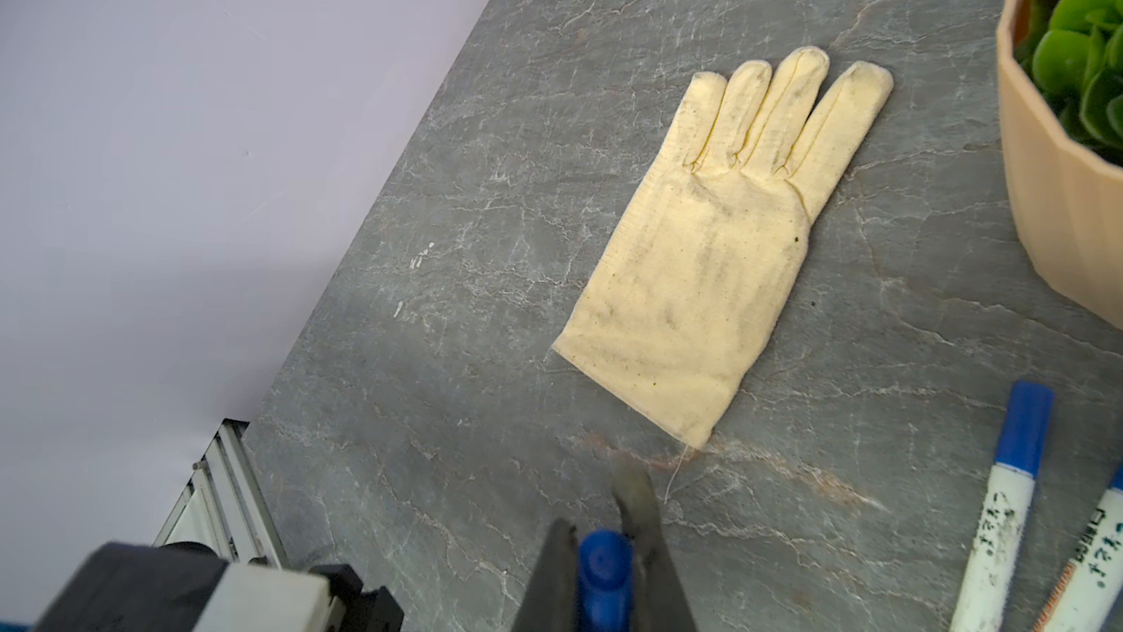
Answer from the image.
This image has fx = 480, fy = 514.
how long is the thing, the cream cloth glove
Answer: 24.4cm
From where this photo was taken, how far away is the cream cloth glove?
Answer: 30.5cm
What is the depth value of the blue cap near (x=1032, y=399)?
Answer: 19.7cm
